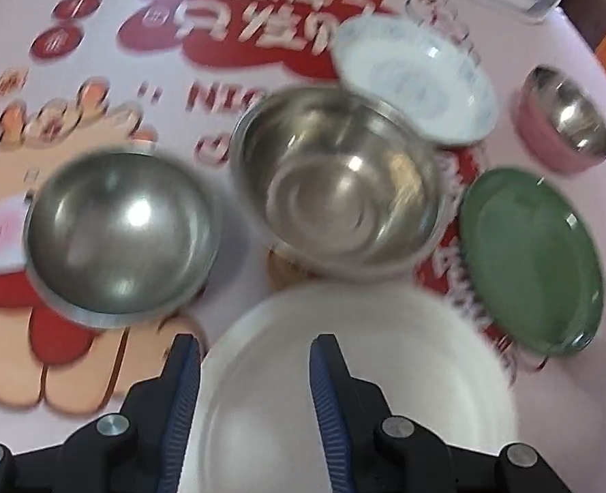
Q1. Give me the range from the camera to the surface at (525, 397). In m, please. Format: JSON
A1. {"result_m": 0.28}

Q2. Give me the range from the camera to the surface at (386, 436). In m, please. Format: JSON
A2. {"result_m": 0.08}

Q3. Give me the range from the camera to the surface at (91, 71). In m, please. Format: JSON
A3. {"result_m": 0.32}

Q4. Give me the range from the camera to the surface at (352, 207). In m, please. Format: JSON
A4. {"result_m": 0.32}

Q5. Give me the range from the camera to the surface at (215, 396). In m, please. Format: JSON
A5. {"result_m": 0.22}

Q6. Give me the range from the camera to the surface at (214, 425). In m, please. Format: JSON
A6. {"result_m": 0.23}

